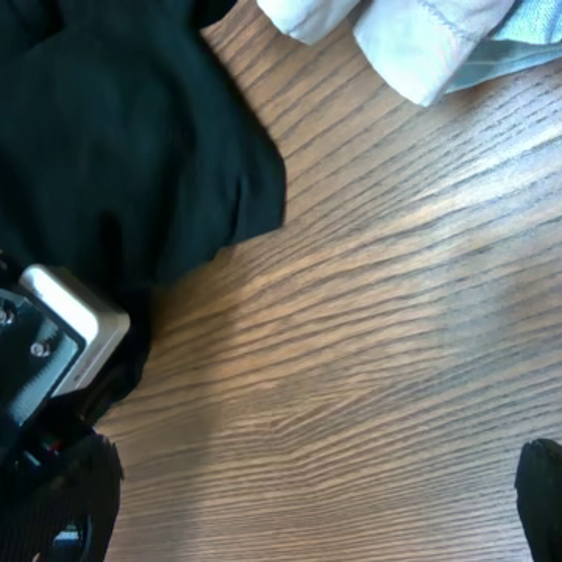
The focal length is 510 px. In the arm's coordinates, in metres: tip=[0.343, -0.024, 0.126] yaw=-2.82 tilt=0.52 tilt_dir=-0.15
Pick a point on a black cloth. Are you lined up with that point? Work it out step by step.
Black cloth: pixel (69, 147)
Going straight down, the gripper lands at: (466, 306)
Error right in the picture ≈ -0.188 m
Error up in the picture ≈ 0.067 m
Picture right, in the arm's axes = (cos(yaw), sin(yaw)) = (cos(-2.82), sin(-2.82)) = (-0.949, -0.316)
Picture up, in the arm's axes = (-sin(yaw), cos(yaw)) = (0.316, -0.949)
Move = error right × picture right + error up × picture up = -0.188 × (-0.949, -0.316) + 0.067 × (0.316, -0.949) = (0.200, -0.004) m
Target = tip + move = (0.343, -0.024) + (0.200, -0.004) = (0.543, -0.028) m
Distance to move = √(0.200² + (-0.004)²) = 0.200 m
Lined up (within 0.02 m)? 0.200 ≥ 0.02, so no
